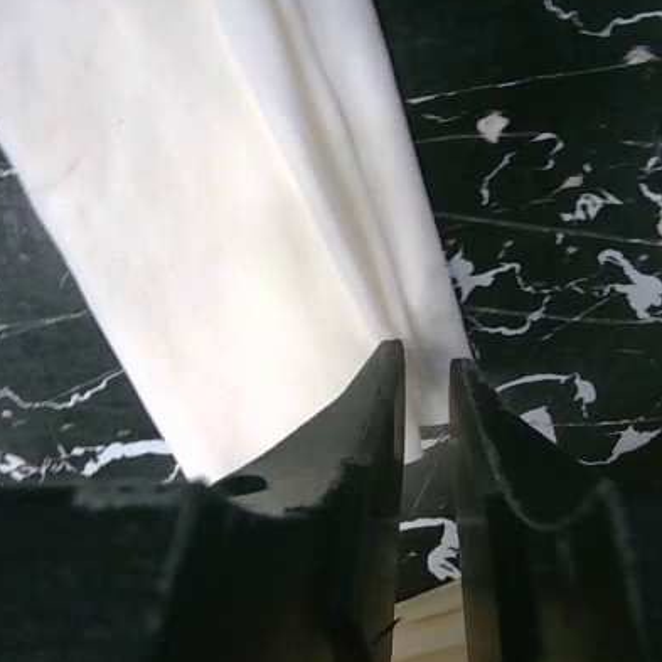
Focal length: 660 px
Distance from the jaw tips to the white cloth at (197, 122) along the approach axis? In cm, please. No need to be exact. Answer in a sentence.
I'd say 4cm.
Estimate the left/right move needed to align the gripper with the white cloth at (197, 122). In cm, please. No need to be exact. Answer in a sentence.
That's 5cm left.
